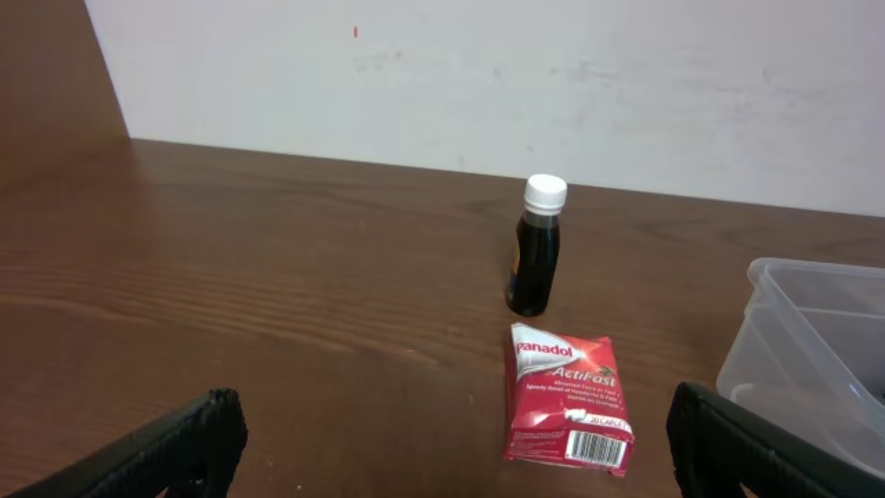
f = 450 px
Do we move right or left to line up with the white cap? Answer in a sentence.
The side of the gripper that the white cap is on is the right.
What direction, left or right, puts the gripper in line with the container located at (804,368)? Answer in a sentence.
From the hand's current position, the container located at (804,368) is to the right.
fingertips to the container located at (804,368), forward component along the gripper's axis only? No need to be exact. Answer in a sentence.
Along the gripper's pointing direction, the container located at (804,368) lies ahead of the fingertips by 10 cm.
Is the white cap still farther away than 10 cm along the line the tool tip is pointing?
yes
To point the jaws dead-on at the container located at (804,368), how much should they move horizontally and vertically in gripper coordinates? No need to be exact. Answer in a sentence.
The sideways and vertical offset from the gripper's axis to the container located at (804,368) is 18 cm right and 8 cm down.
